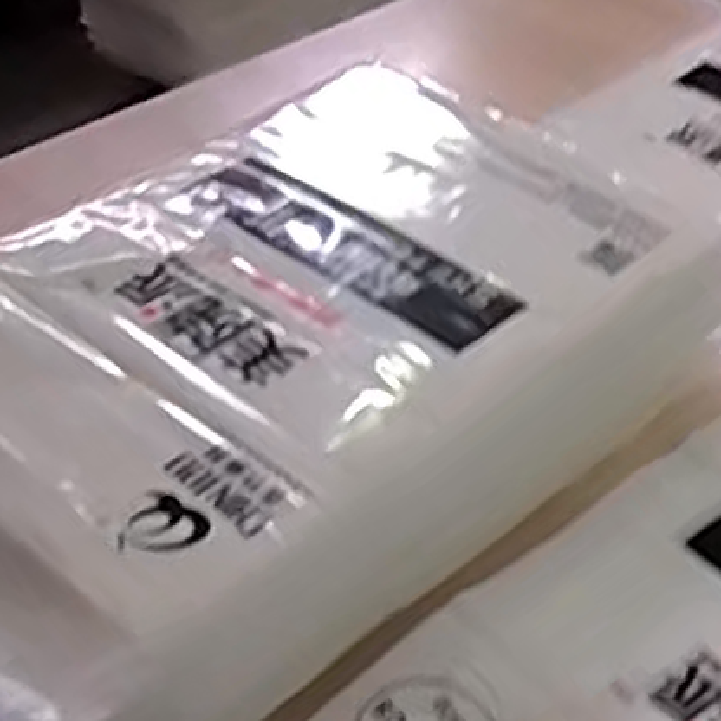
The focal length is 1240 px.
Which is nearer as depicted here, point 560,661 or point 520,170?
point 560,661

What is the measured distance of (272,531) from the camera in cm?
67.5

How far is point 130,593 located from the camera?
657mm

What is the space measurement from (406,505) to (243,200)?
30.8 cm

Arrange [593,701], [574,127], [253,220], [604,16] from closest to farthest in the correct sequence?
[593,701], [253,220], [574,127], [604,16]

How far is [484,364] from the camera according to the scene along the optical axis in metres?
0.775

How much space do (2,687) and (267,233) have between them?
0.387 m

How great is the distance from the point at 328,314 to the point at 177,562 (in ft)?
0.741

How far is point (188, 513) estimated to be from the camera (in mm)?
675

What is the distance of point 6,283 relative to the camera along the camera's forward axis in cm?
83.3

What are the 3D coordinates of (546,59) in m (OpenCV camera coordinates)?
(0.235, -0.373, 1.598)

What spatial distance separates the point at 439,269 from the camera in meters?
0.824

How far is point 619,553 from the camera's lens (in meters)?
0.748

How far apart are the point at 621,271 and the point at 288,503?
30.2 centimetres

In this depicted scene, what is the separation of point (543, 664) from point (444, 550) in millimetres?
130

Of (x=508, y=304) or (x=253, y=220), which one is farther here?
(x=253, y=220)

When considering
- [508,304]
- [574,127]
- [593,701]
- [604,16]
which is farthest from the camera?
[604,16]

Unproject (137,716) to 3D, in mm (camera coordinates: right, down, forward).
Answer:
(-110, 175, 602)

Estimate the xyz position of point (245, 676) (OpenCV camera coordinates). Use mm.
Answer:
(-62, 169, 657)

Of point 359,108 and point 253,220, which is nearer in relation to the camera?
point 253,220

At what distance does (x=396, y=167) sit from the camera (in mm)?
1077

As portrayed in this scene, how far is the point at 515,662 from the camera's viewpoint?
69.0cm

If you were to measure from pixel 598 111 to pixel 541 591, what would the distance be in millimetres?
694
